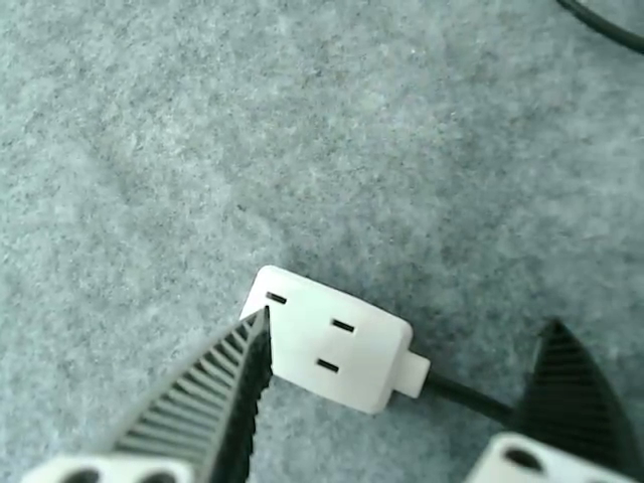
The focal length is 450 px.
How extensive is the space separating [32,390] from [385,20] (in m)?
0.193

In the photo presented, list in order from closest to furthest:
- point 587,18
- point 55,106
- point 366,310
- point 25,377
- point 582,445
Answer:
1. point 582,445
2. point 366,310
3. point 587,18
4. point 25,377
5. point 55,106

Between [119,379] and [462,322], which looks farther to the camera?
[119,379]

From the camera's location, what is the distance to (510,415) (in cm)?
12.7

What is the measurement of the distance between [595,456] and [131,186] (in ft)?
0.562

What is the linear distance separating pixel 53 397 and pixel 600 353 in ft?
0.611

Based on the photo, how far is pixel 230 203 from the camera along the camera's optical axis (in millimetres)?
169

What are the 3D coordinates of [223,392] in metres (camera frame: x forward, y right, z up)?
(0.091, -0.019, -0.030)

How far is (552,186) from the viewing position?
5.62 inches

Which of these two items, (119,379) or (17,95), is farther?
(17,95)

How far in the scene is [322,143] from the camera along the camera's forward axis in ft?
0.543

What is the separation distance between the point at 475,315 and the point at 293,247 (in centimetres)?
6.4

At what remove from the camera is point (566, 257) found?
0.138 meters

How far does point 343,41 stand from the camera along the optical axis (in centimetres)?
17.2

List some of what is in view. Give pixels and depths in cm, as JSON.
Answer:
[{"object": "white outlet socket", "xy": [332, 342], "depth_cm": 12.9}]

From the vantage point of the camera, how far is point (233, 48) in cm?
18.4

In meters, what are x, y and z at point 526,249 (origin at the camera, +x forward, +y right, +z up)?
(0.141, 0.064, -0.002)

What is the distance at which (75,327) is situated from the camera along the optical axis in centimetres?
17.5
